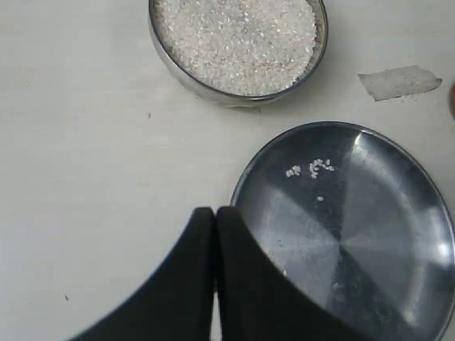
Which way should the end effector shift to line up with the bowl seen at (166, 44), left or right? left
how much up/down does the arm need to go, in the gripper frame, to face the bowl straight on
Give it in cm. up by 3.4
